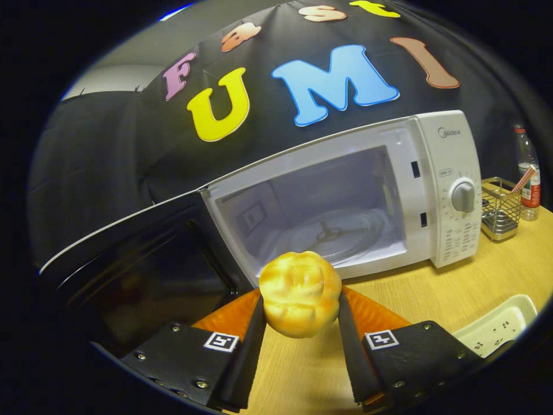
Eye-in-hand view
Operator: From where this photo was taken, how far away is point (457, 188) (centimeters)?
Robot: 13 cm
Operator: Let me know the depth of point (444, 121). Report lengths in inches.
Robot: 5 in
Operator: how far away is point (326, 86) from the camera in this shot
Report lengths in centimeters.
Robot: 44 cm
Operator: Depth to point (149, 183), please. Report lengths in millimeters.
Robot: 847 mm
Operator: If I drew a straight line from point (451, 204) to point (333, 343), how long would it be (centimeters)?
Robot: 23 cm
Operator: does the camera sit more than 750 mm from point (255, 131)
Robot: Nope
